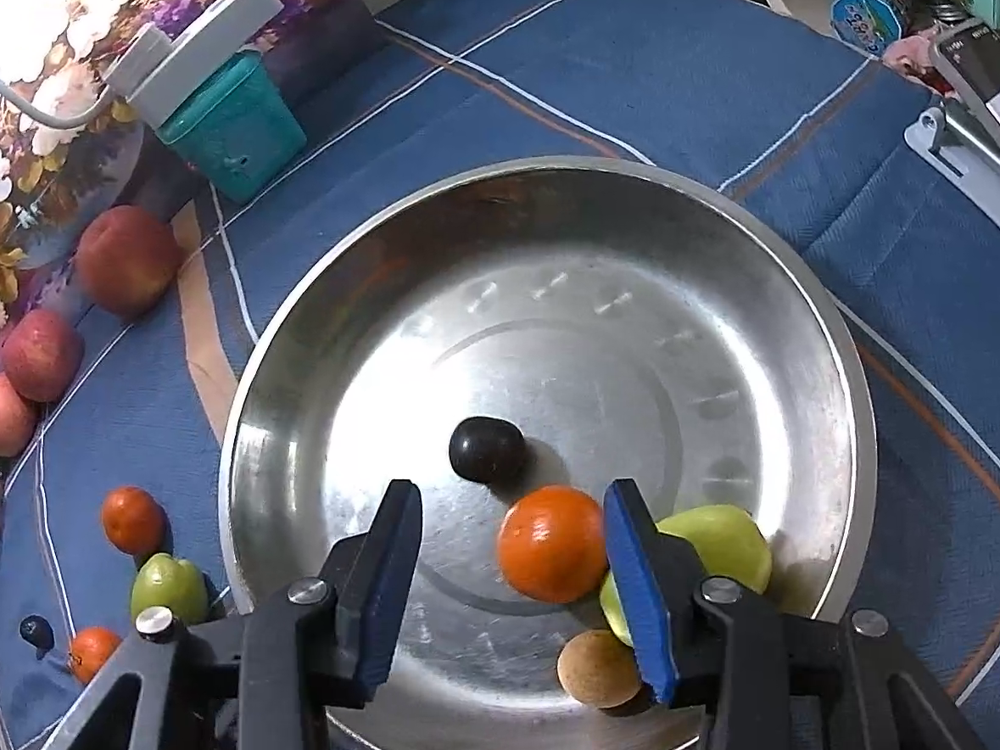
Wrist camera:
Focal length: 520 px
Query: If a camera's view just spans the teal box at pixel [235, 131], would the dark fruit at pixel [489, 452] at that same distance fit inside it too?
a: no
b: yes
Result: b
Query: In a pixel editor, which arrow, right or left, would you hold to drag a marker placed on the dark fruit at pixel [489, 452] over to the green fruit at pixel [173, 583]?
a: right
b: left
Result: b
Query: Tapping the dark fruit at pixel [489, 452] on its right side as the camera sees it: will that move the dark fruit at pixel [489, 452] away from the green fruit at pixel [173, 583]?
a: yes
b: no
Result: b
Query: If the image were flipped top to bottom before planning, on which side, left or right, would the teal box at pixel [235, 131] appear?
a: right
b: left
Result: b
